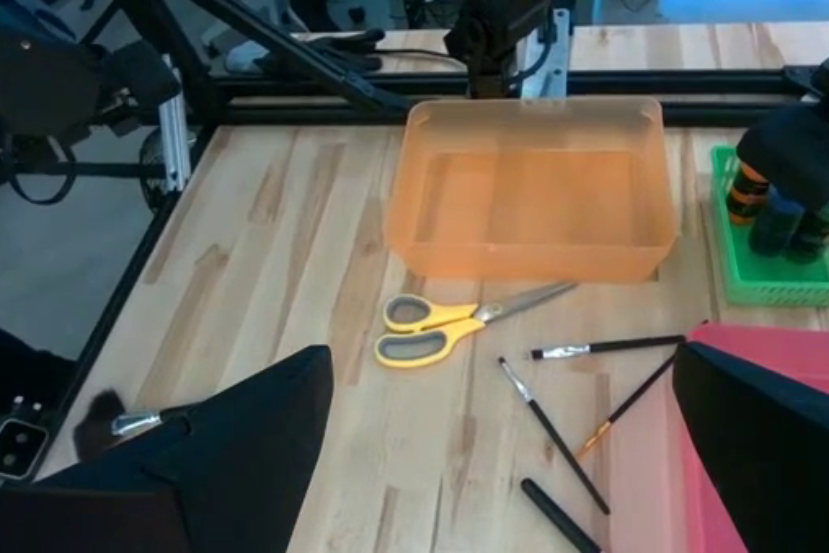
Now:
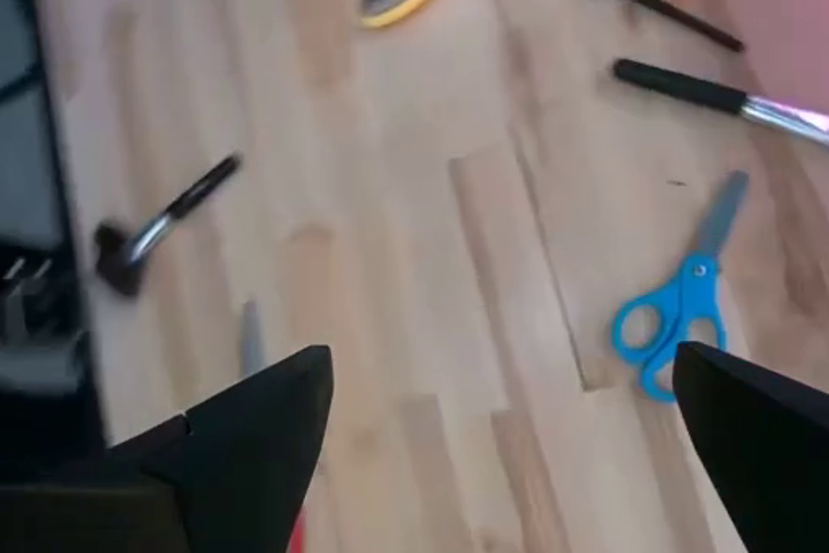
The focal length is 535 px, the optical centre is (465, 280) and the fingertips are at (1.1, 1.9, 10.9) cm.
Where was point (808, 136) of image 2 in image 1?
out of view
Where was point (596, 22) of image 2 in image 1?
[525, 441]
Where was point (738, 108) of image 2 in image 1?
out of view
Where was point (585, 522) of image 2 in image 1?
out of view
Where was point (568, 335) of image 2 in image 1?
out of view
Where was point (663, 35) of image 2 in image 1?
[564, 475]
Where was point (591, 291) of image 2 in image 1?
out of view
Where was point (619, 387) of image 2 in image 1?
out of view
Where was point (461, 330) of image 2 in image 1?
out of view
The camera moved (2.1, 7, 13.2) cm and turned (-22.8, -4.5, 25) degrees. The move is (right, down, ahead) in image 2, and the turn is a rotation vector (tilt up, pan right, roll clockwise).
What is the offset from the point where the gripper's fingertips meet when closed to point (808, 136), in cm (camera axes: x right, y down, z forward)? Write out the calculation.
Same point in image 1: out of view, so can't triangulate
Estimated depth ≈ 26.5 cm
Right of the camera ≈ 17.2 cm
Down from the camera ≈ -7.3 cm
Offset = (right, down, depth) − fingertips = (17.2, -7.3, 26.5) − (1.1, 1.9, 10.9) = (16.1, -9.2, 15.6) cm
Between the fingers? no
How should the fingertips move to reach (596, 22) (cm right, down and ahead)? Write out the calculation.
Same point in image 1: (525, 441)
Lens distortion: small
With the camera's turn undone = (525, 441) rotated by (22.8, 4.5, -25) degrees = (581, 182)
Shift in y = 182 − 22 = 160 px
Pixels from centre = 182 − 280 = -98 px
Depth = (focal length × move down − pixels from centre × move ahead) / shift = (535 × 7 − (-98) × 13.2) / 160 = (3745 − (-1293.6)) / 160 = 5038.6 / 160 = 31.5 cm
Right of the camera ≈ 7.8 cm
Down from the camera ≈ -15.3 cm
Offset = (right, down, depth) − fingertips = (7.8, -15.3, 31.5) − (1.1, 1.9, 10.9) = (6.7, -17.2, 20.6) cm
Between the fingers? no
